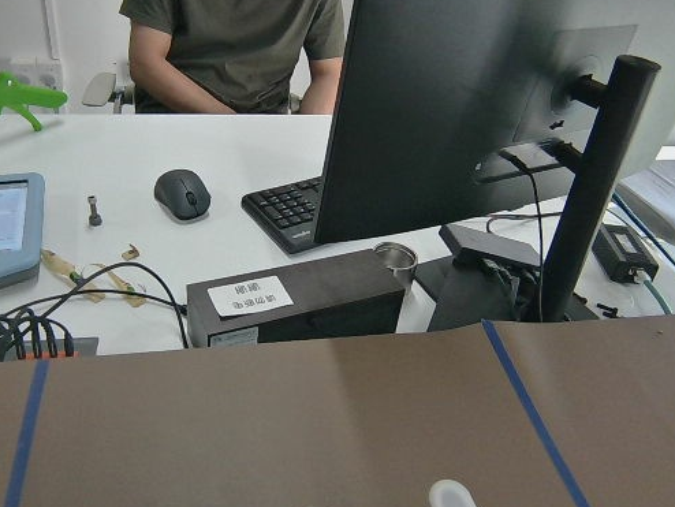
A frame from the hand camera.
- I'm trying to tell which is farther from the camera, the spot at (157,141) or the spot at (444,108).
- The spot at (157,141)
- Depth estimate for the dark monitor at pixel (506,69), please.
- 591 mm
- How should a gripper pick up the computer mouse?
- Gently, by its two sides
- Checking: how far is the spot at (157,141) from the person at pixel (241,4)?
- 508 mm
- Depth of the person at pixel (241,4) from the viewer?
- 1383 mm
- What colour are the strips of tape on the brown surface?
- The strips of tape are blue.
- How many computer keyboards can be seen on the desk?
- Just one
